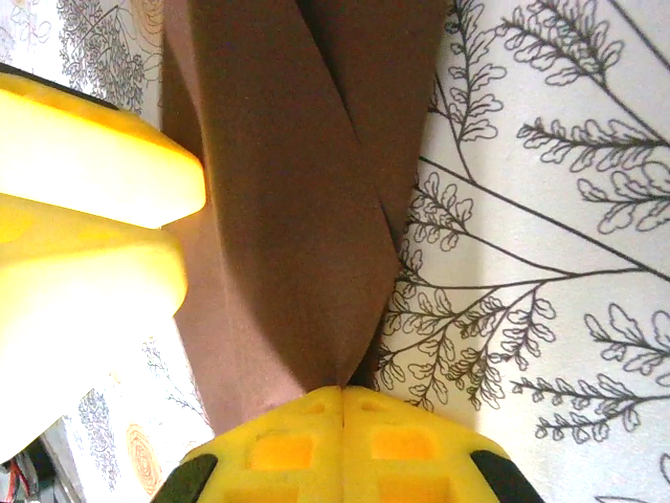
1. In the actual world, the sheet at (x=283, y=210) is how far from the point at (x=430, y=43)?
4.5 centimeters
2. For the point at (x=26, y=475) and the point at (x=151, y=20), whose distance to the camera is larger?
the point at (x=26, y=475)
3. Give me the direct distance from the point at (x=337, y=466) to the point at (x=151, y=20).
13.7 centimeters
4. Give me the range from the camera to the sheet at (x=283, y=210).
9.3 centimeters
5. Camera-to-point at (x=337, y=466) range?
6.0 centimeters
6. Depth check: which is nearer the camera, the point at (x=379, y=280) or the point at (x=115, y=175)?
the point at (x=379, y=280)
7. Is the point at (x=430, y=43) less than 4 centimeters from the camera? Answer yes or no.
no
